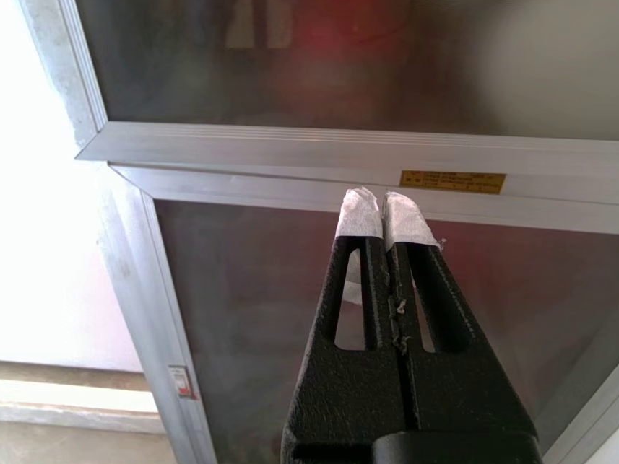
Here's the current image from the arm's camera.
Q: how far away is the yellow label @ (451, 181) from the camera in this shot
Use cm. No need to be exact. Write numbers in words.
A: Thirty-nine centimetres
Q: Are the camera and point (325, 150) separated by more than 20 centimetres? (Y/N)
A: Y
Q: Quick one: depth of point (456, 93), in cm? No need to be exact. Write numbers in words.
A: Thirty-seven centimetres
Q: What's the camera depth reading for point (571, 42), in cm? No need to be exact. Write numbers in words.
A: Thirty-three centimetres
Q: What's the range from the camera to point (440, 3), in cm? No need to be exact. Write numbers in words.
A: Thirty-three centimetres
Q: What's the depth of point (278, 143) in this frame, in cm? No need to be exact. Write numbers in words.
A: Thirty-nine centimetres
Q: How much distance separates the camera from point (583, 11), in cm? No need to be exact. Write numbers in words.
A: Thirty-two centimetres
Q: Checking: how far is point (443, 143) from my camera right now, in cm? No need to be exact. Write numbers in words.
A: Thirty-eight centimetres
